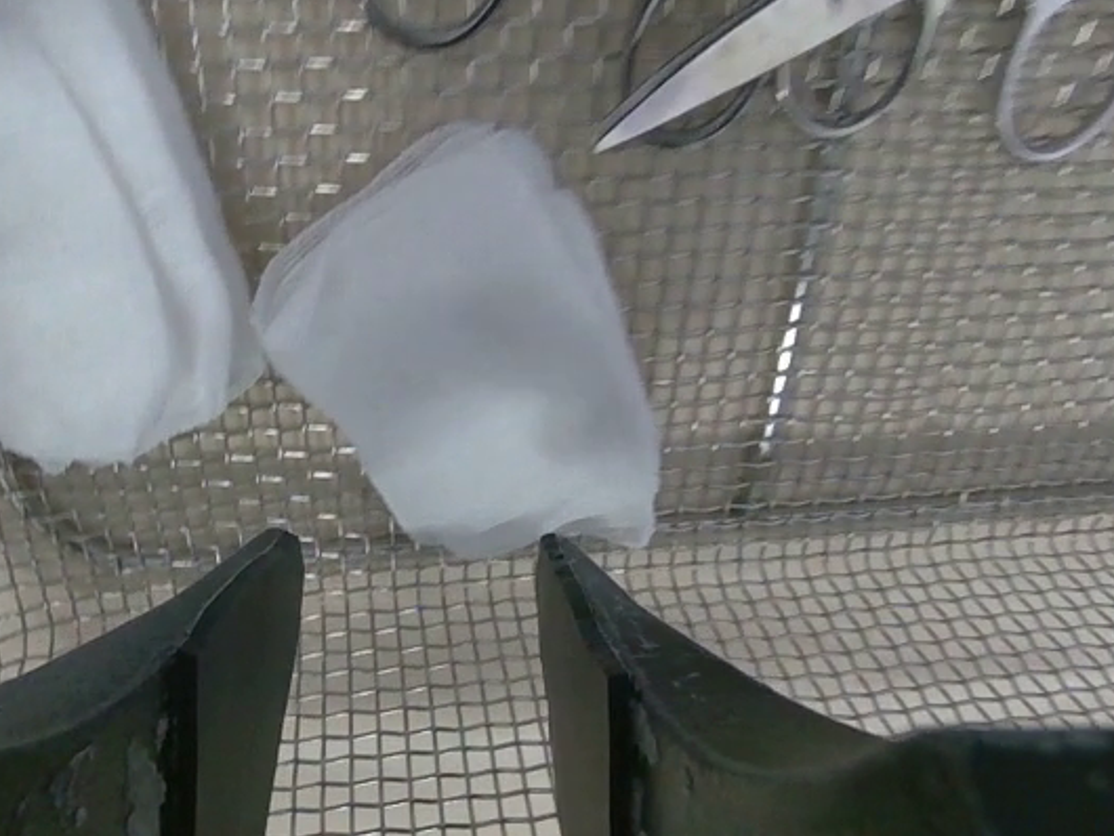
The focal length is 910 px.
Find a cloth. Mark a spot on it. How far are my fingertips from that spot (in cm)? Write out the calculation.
Where the fingertips would meet: at (416, 549), depth ≈ 14.9 cm
Cloth: at (434, 305), depth ≈ 14.4 cm
Forward = object depth - fingertip depth = 14.4 - 14.9 = -0.5 cm
Right of the fingertips ≈ 0.3 cm
Down from the fingertips ≈ -3.9 cm
Straight-line distance = sqrt(forward^2 + right^2 + down^2) = sqrt((-0.5)^2 + 0.3^2 + (-3.9)^2) = 3.9 cm
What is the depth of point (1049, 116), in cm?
15.4
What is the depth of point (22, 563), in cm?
18.1
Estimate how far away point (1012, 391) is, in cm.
18.5
